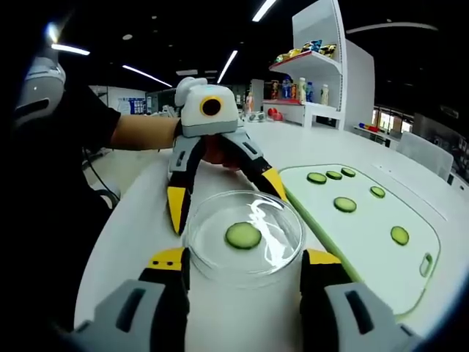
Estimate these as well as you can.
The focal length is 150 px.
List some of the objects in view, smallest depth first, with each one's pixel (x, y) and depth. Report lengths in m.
- green cucumber slice: [240, 235], 0.134 m
- green cucumber slice: [344, 204], 0.164 m
- green cucumber slice: [315, 177], 0.230 m
- green cucumber slice: [332, 174], 0.242 m
- green cucumber slice: [348, 172], 0.251 m
- white shelf: [314, 108], 0.853 m
- white shelf: [308, 63], 0.856 m
- white bottle: [301, 89], 0.875 m
- white bottle: [325, 94], 0.928 m
- blue bottle: [286, 82], 1.031 m
- blue bottle: [309, 86], 1.076 m

